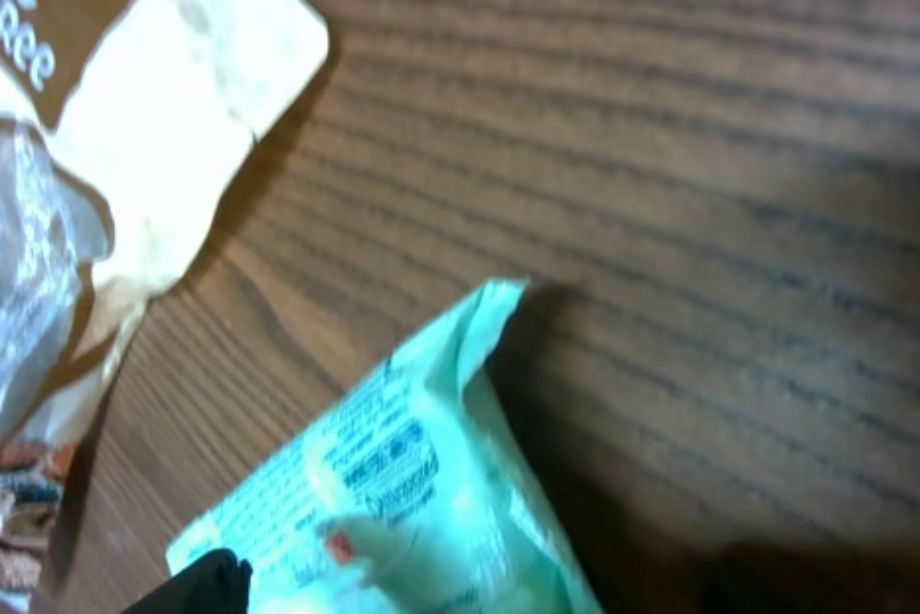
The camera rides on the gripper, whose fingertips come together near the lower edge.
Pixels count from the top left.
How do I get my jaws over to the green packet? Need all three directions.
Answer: Left 0.9 cm / down 0.0 cm / back 0.4 cm.
